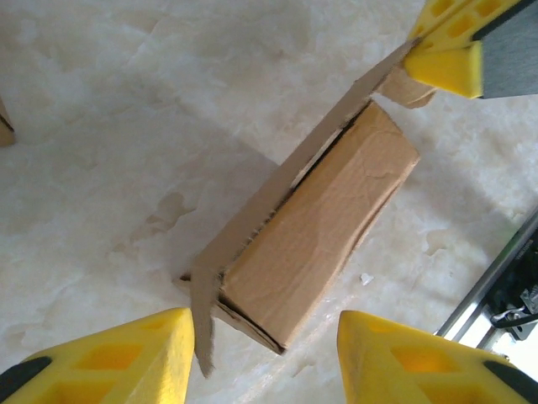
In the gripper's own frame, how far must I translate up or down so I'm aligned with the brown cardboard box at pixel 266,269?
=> Go 26 millimeters down.
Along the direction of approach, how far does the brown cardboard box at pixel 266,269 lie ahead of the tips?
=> Estimated 60 millimeters.
